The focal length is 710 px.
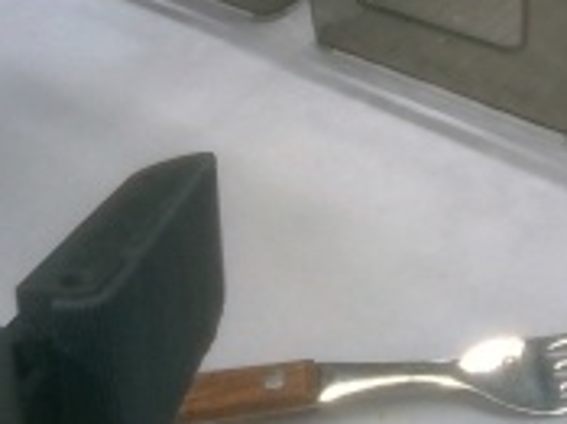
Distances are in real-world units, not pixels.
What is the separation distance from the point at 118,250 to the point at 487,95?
226 mm

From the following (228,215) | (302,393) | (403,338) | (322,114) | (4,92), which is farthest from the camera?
(4,92)

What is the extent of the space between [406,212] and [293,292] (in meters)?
0.050

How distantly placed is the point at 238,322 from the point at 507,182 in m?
0.106

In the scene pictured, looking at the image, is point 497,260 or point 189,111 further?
point 189,111

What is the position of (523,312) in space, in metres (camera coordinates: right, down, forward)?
(0.073, 0.031, 0.208)

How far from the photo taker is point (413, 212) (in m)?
0.247

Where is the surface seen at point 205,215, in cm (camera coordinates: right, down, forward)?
(-1.0, 0.0, 9.4)

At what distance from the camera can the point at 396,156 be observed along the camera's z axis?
0.269 metres

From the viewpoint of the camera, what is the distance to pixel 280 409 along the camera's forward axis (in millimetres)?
192

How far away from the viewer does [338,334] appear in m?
0.216

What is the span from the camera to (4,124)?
0.328 metres

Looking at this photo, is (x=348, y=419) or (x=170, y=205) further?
(x=348, y=419)

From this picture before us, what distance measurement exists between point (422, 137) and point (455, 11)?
66 mm

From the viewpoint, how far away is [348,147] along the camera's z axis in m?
0.278

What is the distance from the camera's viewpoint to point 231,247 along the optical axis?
25.0 centimetres

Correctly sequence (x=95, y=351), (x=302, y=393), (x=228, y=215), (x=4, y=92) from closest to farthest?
(x=95, y=351), (x=302, y=393), (x=228, y=215), (x=4, y=92)

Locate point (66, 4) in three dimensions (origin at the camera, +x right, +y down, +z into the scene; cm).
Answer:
(-11.9, -11.7, 40.7)

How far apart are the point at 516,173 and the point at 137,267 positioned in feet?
0.670

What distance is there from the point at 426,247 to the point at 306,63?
0.423 feet

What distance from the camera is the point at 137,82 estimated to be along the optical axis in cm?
33.6

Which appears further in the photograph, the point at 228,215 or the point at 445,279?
the point at 228,215

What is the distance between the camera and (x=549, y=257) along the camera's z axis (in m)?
0.220
